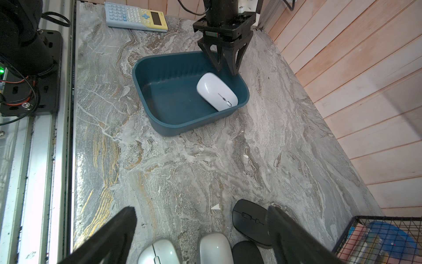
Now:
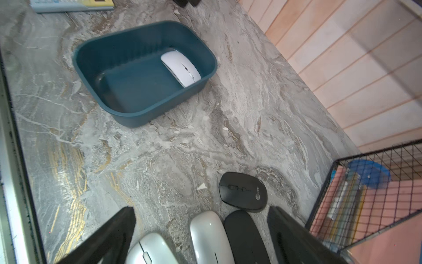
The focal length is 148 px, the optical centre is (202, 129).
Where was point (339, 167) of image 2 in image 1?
[358, 225]
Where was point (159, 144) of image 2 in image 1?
[184, 156]
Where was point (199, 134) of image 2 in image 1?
[221, 155]
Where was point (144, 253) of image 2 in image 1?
[156, 257]
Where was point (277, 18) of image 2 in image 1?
[309, 64]
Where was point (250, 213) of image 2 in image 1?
[259, 247]
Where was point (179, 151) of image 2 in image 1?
[200, 167]
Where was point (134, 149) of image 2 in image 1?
[162, 156]
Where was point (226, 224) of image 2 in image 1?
[234, 252]
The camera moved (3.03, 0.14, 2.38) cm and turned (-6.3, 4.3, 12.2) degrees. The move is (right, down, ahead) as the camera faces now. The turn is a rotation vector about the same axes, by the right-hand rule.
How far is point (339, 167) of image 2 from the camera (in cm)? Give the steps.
Same point in image 1: (358, 225)
Lens distortion: small, but non-square pixels can throw off triangulation
Depth ≈ 37.7 cm
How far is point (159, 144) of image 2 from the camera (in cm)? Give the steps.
Same point in image 1: (184, 156)
Lens distortion: small
Corrected for the turn = (184, 156) rotated by (6.3, -4.3, -12.2) degrees = (177, 144)
Parallax in x = 177 − 159 = 18 px
Pixels from centre = 177 − 202 = -25 px
Depth = (focal length × move right − pixels from centre × move ahead) / parallax = (148 × 3.03 − (-25) × 2.38) / 18 = (448.44 − (-59.5)) / 18 = 507.94 / 18 = 28.2 cm
